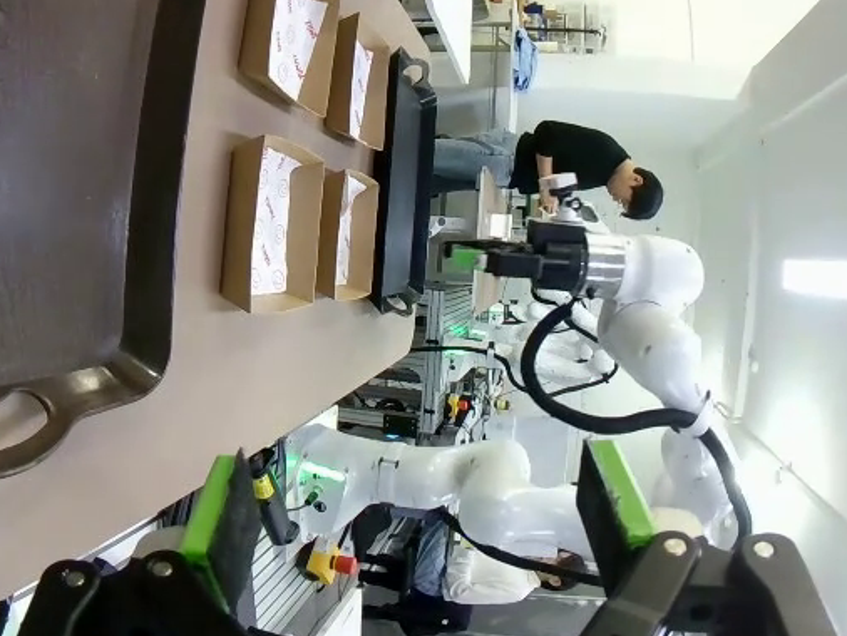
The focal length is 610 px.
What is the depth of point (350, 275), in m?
0.768
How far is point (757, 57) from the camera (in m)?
4.024
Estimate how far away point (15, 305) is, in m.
0.258
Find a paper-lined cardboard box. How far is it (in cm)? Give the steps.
Position in the image: (365, 203)
Edge pixels: (342, 300), (352, 171)
Span in the image = sqrt((352 - 342)**2 + (300 - 171)**2) = 129 px
True span ~ 15.5 cm
Depth = focal length * true span / span in the image = 610 * 15.5 / 129 = 73.3 cm
